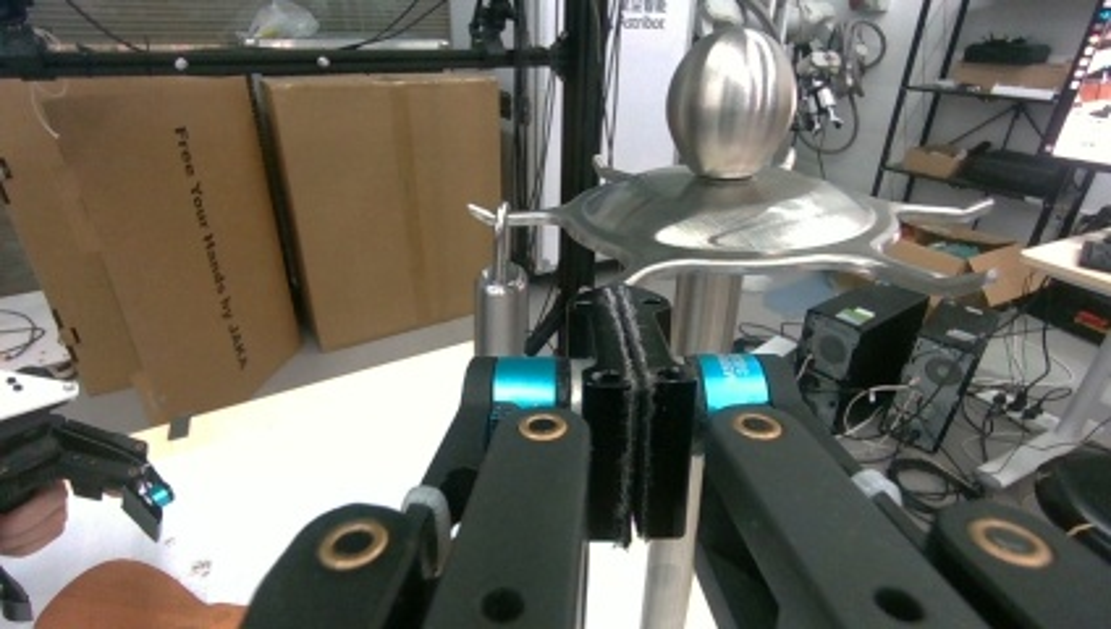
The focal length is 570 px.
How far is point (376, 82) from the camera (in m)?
1.78
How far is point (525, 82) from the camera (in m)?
1.33
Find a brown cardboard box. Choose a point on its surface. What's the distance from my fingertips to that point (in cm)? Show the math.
Where the fingertips would meet: at (601, 355), depth ≈ 11.2 cm
Brown cardboard box: at (386, 137), depth ≈ 183.5 cm
Ahead = object depth − fingertip depth = 183.5 − 11.2 = 172.3 cm
Right of the fingertips ≈ -55.6 cm
Down from the fingertips ≈ -57.7 cm
Straight-line distance = √(ahead² + right² + down²) = √(172.3² + (-55.6)² + (-57.7)²) = 190.0 cm
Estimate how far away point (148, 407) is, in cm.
142.6
